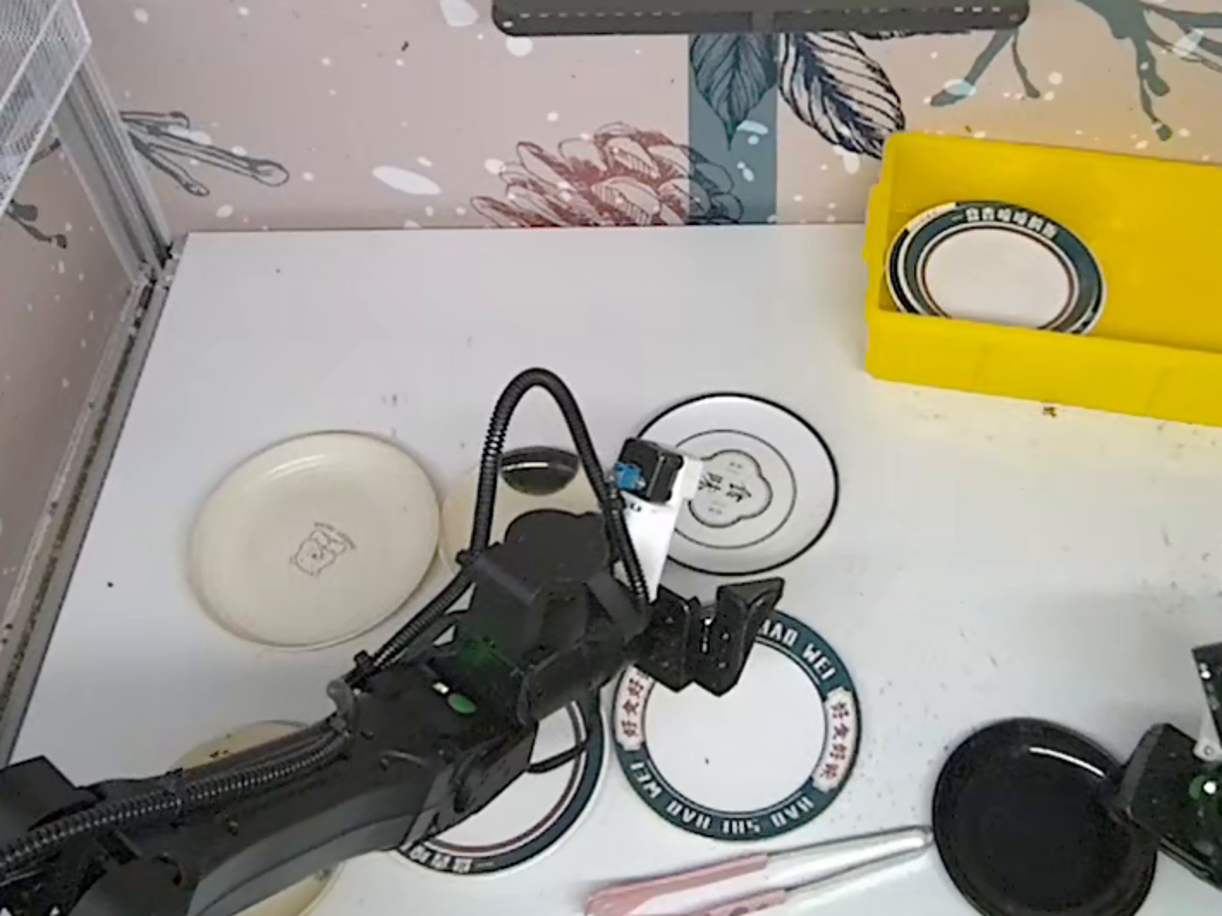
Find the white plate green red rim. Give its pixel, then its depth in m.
(994, 265), 1.206 m
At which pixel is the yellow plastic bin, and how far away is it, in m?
(1209, 315), 1.175 m
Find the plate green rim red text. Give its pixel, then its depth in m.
(753, 758), 0.892 m
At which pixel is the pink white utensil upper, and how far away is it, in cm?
(602, 899), 82.0 cm
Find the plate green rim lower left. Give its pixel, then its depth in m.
(519, 818), 0.861 m
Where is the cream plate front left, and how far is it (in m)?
(282, 909), 0.818 m
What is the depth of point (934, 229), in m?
1.22
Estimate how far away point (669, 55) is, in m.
1.15
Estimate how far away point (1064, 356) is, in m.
1.07
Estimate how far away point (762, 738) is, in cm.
90.7
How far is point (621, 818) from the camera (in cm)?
86.9
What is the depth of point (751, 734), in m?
0.91
